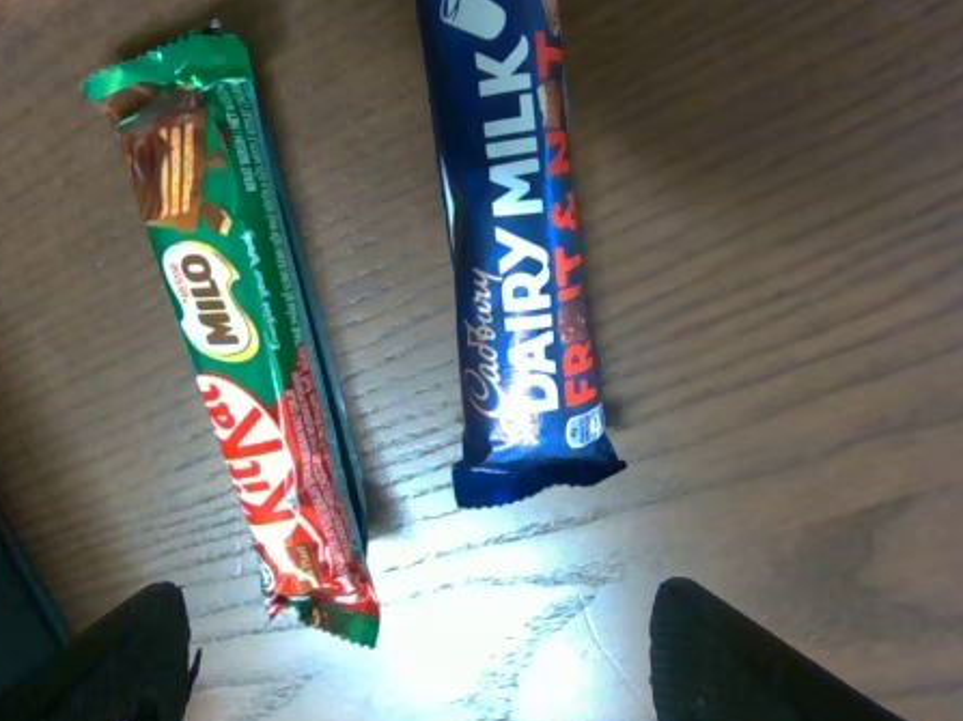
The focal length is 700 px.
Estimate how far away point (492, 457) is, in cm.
15.7
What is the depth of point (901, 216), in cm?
14.7
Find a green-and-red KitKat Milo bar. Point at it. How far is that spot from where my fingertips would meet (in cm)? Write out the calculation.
Where the fingertips would meet: pixel (407, 636), depth ≈ 9.5 cm
Green-and-red KitKat Milo bar: pixel (179, 100), depth ≈ 14.2 cm
Forward = object depth - fingertip depth = 14.2 - 9.5 = 4.7 cm
Right of the fingertips ≈ -4.7 cm
Down from the fingertips ≈ -9.2 cm
Distance = √(forward² + right² + down²) = √(4.7² + (-4.7)² + (-9.2)²) = 11.3 cm
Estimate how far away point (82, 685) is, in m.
0.068
